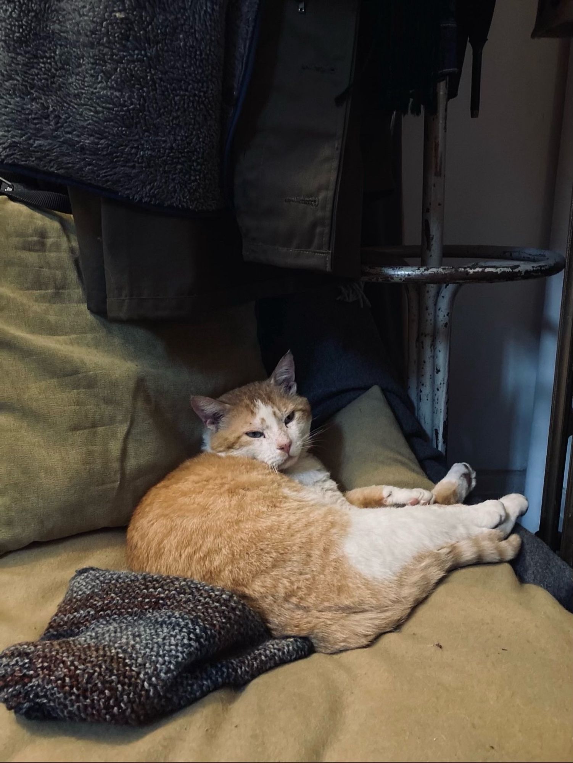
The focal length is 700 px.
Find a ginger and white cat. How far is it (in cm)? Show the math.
Position in the image: (307, 524)
Edge pixels: (155, 487), (512, 557)
Span in pixels = sqrt((512 - 155)**2 + (557 - 487)**2) = 364 px
Real span ~ 42.0 cm
Distance from the camera = focal length * real span / span in pixels = 700 * 42.0 / 364 = 80.8 cm
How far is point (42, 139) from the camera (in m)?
0.715
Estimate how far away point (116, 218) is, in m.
0.739
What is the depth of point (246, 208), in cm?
72.7
